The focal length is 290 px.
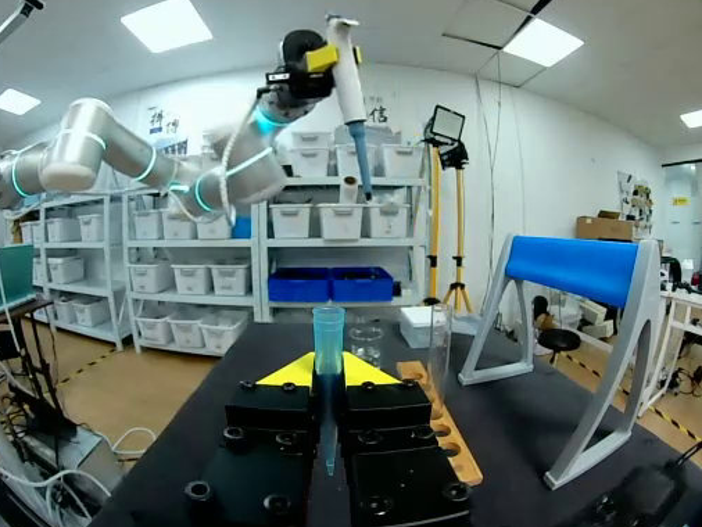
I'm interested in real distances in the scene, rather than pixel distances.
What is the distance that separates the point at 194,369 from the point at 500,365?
2.060 metres

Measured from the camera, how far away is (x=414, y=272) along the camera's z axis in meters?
2.434

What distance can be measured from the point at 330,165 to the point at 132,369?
2200 millimetres

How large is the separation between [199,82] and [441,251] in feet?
9.388

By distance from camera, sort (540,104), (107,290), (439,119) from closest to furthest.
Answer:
(439,119) → (107,290) → (540,104)

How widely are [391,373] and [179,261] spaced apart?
96.30 inches

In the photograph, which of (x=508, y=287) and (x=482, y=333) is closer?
(x=482, y=333)

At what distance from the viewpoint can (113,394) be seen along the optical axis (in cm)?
130.0

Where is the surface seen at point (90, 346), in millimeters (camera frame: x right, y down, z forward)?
(-2402, 823, 1844)

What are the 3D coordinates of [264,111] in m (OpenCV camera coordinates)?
(-0.148, -0.264, 0.444)

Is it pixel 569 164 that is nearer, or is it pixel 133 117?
pixel 133 117

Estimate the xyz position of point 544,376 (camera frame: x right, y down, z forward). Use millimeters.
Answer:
(379, 223, 448)

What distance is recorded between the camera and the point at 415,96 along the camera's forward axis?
7.802 feet

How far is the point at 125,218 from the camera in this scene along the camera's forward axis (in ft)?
5.961

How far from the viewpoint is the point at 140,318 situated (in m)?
1.880

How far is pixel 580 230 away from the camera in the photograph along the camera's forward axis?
8.260 ft

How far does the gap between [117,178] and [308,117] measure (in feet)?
6.023

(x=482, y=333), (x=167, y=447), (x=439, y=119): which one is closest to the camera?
(x=167, y=447)

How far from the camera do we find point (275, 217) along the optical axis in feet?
6.303

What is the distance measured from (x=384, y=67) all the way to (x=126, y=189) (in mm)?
2551

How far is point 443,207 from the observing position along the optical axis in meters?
2.462

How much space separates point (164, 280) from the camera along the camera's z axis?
2029mm

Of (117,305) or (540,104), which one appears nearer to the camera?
(117,305)
